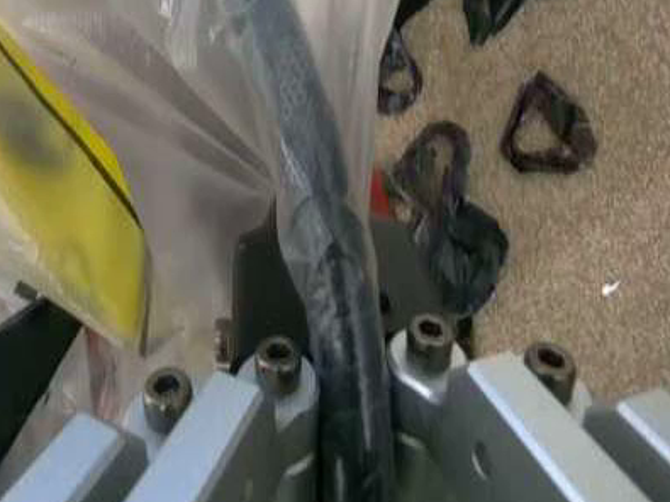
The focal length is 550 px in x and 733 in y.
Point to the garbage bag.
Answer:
(50, 170)

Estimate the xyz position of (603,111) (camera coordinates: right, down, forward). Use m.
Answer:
(0.183, -0.074, 0.410)

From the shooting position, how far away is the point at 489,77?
462 millimetres

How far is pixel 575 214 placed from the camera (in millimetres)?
408

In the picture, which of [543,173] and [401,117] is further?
[401,117]

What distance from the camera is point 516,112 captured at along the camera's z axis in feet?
1.452

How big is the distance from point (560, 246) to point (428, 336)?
0.339m

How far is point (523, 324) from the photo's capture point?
413 millimetres

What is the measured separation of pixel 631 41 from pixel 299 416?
1.318 feet

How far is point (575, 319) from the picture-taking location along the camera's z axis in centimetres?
39.5

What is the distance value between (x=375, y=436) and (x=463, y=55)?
42.4 cm

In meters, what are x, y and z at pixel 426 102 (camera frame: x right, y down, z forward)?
(0.077, -0.097, 0.490)

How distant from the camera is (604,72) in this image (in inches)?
16.32

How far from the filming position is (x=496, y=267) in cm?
42.6

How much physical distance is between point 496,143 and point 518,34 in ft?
0.223

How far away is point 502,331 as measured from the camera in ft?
1.373
